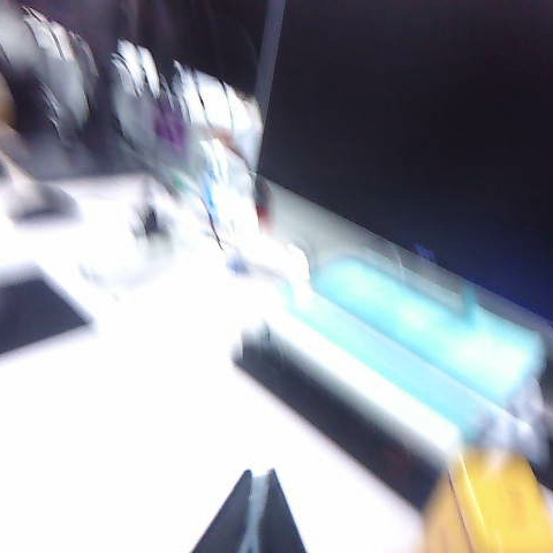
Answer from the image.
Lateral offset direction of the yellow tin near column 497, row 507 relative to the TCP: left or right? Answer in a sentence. Horizontally, the yellow tin near column 497, row 507 is offset from the gripper to the right.
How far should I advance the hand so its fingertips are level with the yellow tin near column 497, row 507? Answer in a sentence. Only counting the approach direction, the yellow tin near column 497, row 507 is forward of the fingertip plane by 6.2 in.
